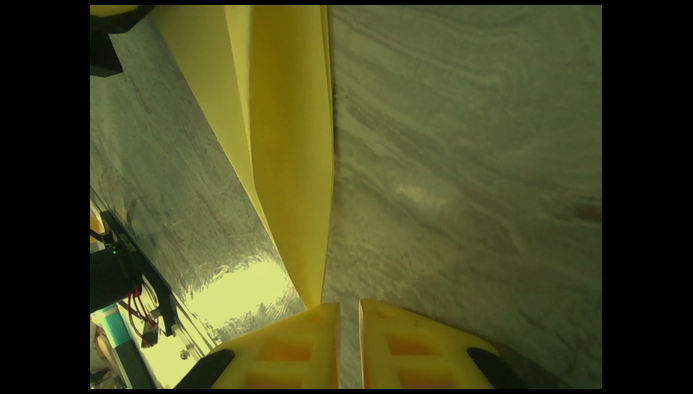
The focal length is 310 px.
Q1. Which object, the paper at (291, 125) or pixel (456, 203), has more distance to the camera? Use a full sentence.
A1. In terms of distance to the camera, between the paper at (291, 125) and pixel (456, 203) the larger belongs to the paper at (291, 125).

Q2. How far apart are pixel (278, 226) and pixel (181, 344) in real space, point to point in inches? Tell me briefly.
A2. distance from pixel (278, 226) to pixel (181, 344) is roughly 12.3 inches

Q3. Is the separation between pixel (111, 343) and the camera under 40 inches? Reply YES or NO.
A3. YES

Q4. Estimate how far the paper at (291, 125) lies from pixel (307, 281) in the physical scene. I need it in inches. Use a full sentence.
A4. The actual distance between pixel (307, 281) and the paper at (291, 125) is close to 2.0 inches.

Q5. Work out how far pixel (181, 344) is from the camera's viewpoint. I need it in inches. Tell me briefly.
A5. The distance between the lens and pixel (181, 344) is 12.9 inches.

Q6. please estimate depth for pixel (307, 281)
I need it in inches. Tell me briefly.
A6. Measured from the camera, pixel (307, 281) is 4.1 inches away.

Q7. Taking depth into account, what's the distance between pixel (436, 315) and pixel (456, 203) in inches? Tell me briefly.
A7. The Euclidean distance from pixel (436, 315) to pixel (456, 203) measures 1.2 inches.

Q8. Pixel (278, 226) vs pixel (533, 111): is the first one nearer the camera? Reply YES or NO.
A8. NO

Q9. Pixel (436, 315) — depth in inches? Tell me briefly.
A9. Looking through the camera, pixel (436, 315) is about 3.2 inches away.

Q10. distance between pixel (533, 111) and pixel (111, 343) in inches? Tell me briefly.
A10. Going straight from pixel (533, 111) to pixel (111, 343) covers 33.8 inches.

